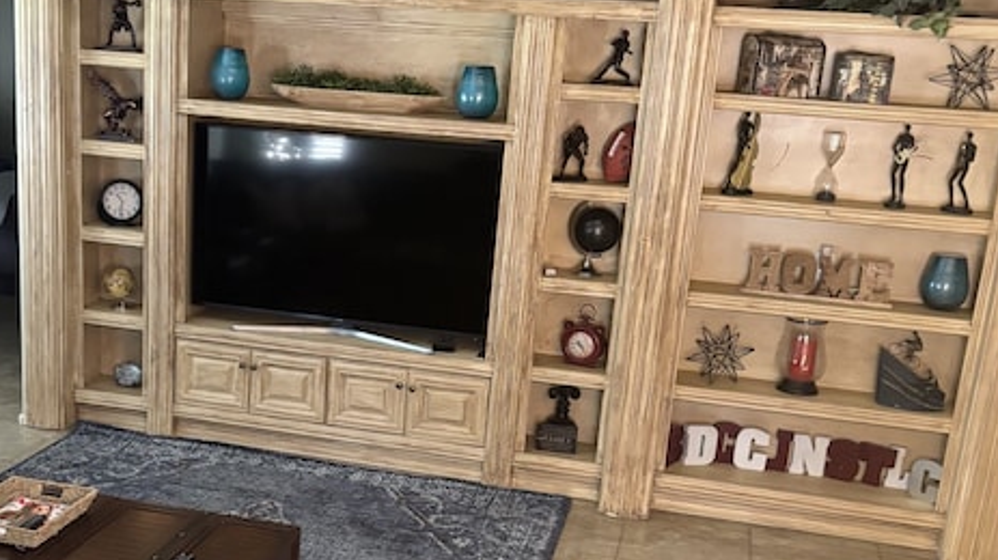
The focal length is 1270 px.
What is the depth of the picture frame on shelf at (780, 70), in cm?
515.2
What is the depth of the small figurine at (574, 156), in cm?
552.7
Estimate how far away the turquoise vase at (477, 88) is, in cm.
547.3
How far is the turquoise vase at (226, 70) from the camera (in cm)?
580.9
